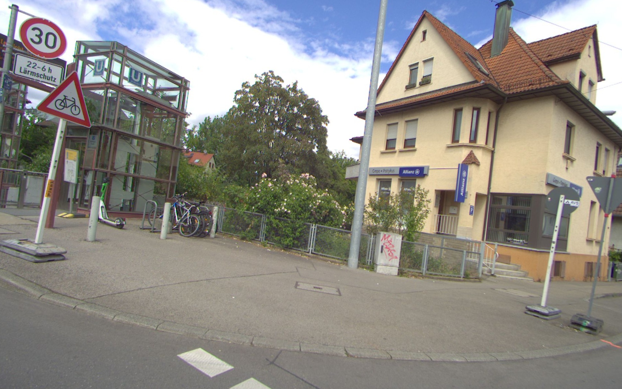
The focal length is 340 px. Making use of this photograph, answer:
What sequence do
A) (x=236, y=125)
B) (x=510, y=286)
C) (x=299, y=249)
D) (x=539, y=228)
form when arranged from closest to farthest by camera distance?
(x=299, y=249) → (x=510, y=286) → (x=539, y=228) → (x=236, y=125)

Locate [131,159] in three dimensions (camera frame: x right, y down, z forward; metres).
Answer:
(-5.87, -1.09, 11.04)

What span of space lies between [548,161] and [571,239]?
4.47m

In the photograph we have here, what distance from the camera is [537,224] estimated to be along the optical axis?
543 inches

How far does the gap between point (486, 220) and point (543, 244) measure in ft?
7.61

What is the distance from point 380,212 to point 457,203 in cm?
802

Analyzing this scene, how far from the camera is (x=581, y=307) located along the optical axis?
9.39m

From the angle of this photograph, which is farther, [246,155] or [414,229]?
[246,155]

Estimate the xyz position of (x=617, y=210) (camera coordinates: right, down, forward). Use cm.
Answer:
(597, 30, 661)

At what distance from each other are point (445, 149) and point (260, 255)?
11.1 metres

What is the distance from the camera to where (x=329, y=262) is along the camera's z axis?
9.55m

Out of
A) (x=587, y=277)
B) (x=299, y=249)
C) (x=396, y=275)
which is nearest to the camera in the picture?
(x=396, y=275)

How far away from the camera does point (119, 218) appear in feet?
27.7

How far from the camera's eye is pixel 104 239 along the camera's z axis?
23.1ft

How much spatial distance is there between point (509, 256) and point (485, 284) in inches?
179

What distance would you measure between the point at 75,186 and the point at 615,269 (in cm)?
3026

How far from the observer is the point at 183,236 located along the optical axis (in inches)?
360

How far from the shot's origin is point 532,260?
13.7m

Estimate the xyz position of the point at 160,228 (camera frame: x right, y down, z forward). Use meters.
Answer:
(-4.17, 0.90, 9.33)

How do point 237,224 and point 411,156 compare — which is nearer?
point 237,224

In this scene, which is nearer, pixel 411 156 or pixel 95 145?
pixel 95 145

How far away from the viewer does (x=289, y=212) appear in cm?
997

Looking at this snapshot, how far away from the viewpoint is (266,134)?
39.2m
